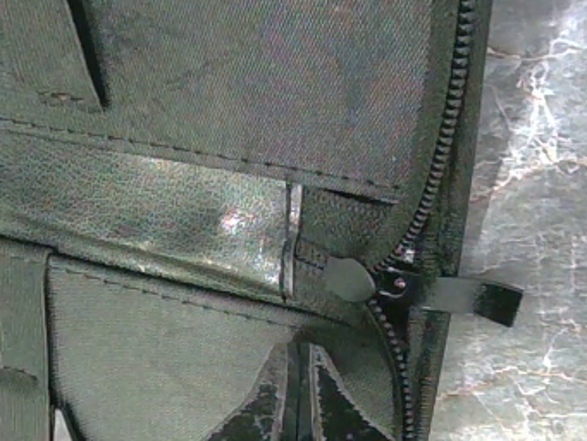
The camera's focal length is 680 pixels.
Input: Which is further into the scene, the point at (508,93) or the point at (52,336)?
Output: the point at (52,336)
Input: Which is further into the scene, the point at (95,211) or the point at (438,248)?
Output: the point at (95,211)
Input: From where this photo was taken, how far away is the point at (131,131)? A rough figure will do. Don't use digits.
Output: six inches
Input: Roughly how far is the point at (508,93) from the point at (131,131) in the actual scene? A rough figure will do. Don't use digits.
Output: three inches
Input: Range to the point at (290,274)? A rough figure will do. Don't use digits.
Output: six inches
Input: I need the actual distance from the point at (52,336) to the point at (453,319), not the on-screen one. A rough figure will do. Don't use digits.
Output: four inches
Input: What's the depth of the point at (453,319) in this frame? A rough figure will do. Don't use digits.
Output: six inches
